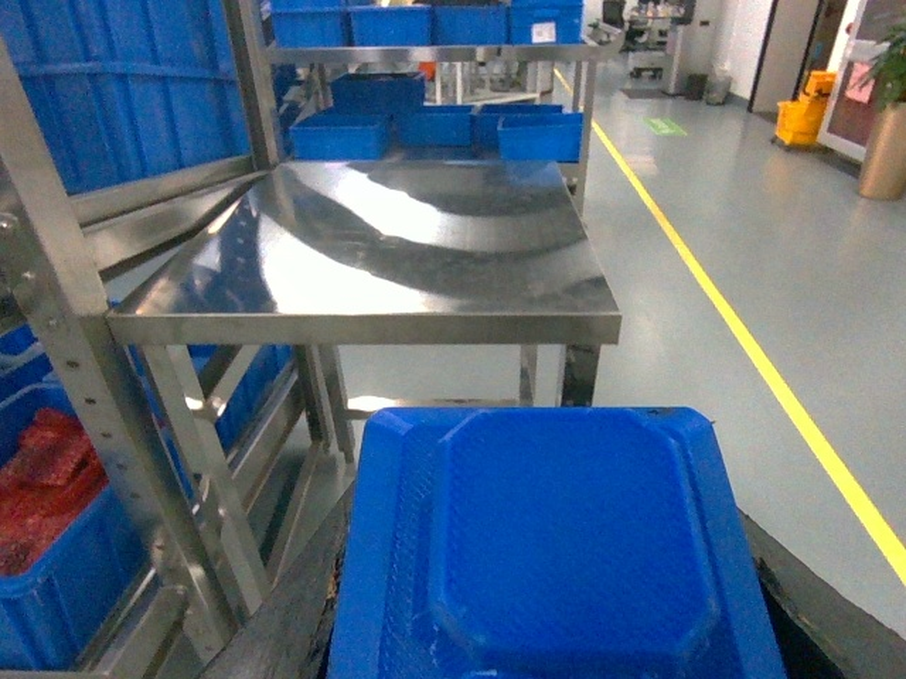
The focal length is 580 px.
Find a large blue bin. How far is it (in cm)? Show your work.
Position in the image: (552, 543)
Endpoints: (347, 543), (746, 543)
Apparent span = 746 − 347 = 399 px
Real span ≈ 4.7 cm
Depth = focal length × real span / apparent span = 580 × 4.7 / 399 = 6.8 cm
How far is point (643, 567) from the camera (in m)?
0.063
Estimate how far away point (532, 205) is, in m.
0.910
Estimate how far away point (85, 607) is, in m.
0.734
